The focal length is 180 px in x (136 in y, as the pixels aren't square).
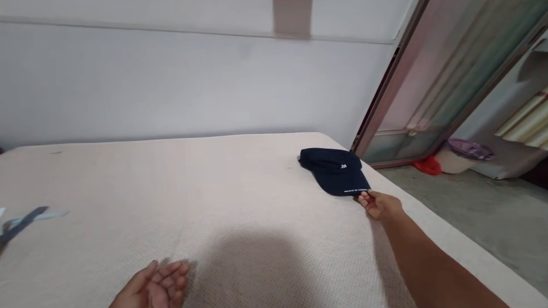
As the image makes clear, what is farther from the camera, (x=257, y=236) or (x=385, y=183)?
(x=385, y=183)

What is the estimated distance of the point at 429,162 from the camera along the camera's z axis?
55.01 inches

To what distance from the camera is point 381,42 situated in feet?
2.398

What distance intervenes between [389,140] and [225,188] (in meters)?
1.177

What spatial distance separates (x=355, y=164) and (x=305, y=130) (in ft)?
1.460

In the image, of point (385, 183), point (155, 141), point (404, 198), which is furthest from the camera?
point (155, 141)

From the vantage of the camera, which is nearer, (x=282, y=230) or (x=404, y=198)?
(x=282, y=230)

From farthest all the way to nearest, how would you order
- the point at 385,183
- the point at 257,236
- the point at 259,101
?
the point at 259,101 > the point at 385,183 > the point at 257,236

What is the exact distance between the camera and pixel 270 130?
88.1 centimetres

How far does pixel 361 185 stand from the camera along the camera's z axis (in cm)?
54.3

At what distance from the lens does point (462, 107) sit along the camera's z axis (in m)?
1.160

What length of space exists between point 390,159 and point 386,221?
1.236m

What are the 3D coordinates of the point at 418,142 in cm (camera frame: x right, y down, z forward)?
(101.2, -10.8, 128.7)

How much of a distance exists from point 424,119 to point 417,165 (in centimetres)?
51.8

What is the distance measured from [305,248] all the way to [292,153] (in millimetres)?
399

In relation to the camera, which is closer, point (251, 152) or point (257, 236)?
point (257, 236)

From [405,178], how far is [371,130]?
2.053 feet

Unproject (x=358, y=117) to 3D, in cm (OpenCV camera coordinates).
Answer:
(46.2, -26.8, 98.8)

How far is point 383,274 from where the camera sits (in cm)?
33.2

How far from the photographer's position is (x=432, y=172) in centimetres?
136.9

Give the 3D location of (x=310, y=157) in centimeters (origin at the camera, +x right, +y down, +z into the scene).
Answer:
(11.6, 1.3, 57.5)

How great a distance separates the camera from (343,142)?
108.8 cm

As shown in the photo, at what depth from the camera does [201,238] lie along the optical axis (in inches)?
14.46
